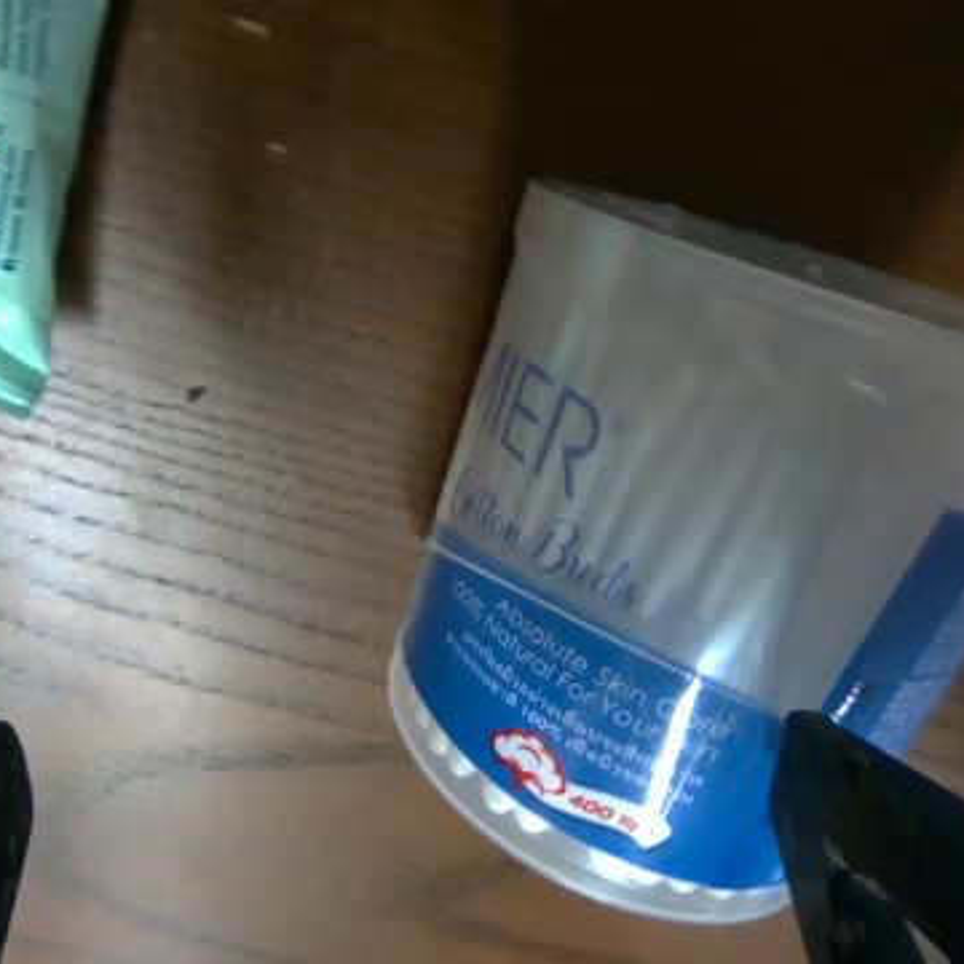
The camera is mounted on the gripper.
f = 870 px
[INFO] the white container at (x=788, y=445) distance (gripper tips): 6.4 centimetres
